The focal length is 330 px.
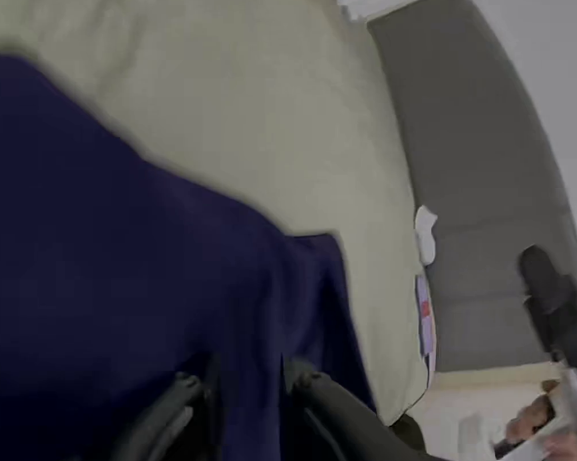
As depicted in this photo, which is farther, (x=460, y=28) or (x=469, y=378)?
(x=460, y=28)

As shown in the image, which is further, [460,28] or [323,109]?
[460,28]

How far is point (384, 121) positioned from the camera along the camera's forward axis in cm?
70.5

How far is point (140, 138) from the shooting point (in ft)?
0.566

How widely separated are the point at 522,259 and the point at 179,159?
286 mm

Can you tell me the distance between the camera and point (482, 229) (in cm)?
65.5

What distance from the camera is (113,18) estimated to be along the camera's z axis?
0.536 ft

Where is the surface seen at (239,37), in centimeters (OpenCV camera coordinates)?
(-4.4, -19.0, 28.1)

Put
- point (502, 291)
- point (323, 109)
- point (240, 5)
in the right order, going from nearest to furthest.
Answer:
point (240, 5)
point (323, 109)
point (502, 291)

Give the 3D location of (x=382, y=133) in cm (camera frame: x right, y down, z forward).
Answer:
(20.0, -20.2, 65.1)

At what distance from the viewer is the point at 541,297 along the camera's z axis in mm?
216

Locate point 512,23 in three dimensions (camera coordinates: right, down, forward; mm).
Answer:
(740, -654, 751)

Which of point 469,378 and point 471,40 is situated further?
point 471,40

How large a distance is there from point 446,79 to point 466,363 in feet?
2.345

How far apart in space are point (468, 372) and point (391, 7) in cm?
111.1

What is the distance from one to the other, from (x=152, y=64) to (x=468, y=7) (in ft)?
3.398

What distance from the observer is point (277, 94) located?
0.315 m

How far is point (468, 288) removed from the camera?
0.646 m

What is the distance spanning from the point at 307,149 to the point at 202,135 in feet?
0.496

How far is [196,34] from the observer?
0.753 ft

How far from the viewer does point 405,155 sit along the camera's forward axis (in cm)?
80.4

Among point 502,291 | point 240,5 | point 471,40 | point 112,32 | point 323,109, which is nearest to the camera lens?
point 112,32

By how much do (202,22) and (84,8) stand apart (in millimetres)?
115
